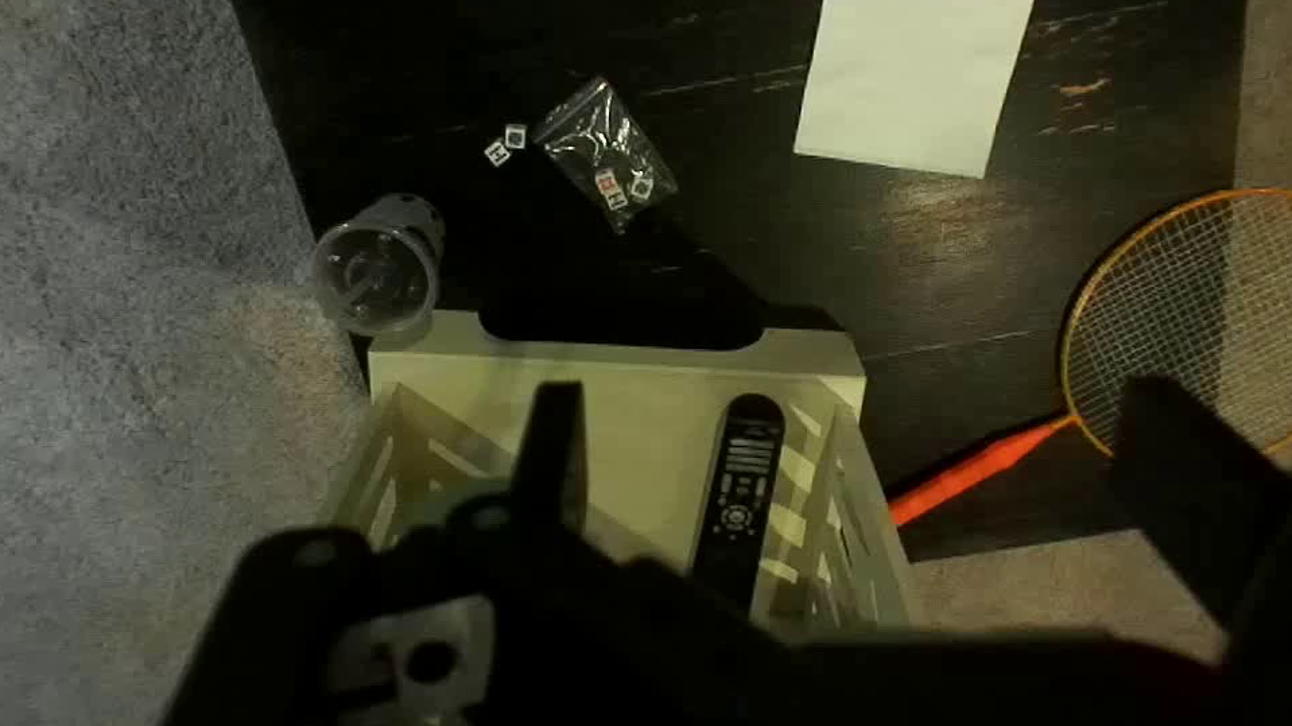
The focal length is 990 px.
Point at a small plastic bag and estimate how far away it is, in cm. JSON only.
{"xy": [592, 140], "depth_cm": 82.5}
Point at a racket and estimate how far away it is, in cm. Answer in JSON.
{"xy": [1233, 302], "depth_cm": 89.0}
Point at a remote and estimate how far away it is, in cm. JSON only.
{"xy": [748, 450], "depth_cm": 82.2}
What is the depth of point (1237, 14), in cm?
78.3
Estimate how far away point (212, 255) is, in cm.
132.6
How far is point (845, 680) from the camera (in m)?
0.09
